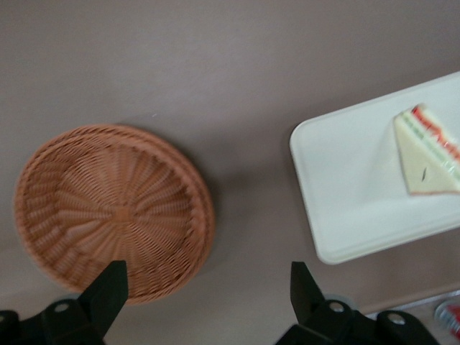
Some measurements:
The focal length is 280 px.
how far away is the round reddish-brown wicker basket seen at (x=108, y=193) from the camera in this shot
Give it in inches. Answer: approximately 17.4 inches
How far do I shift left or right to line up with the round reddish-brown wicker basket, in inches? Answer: left 7.2 inches
